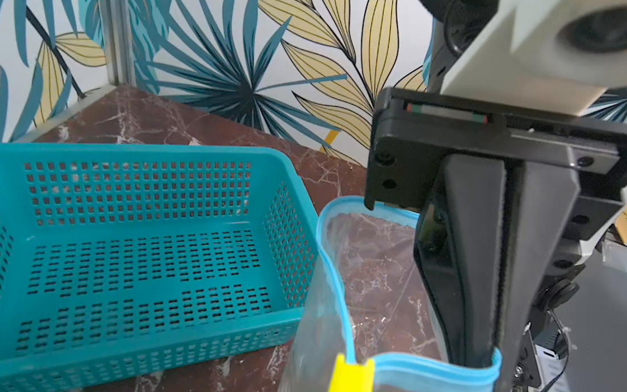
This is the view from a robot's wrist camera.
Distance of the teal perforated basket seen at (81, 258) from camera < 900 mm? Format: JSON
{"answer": true}
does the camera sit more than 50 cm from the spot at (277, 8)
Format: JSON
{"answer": true}
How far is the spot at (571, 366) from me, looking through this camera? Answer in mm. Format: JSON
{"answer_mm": 503}
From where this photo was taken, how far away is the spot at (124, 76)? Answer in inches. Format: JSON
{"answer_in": 32.4}
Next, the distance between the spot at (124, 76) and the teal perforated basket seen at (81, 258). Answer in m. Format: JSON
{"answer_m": 0.474}
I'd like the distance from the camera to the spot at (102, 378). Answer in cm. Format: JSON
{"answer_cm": 36.1}
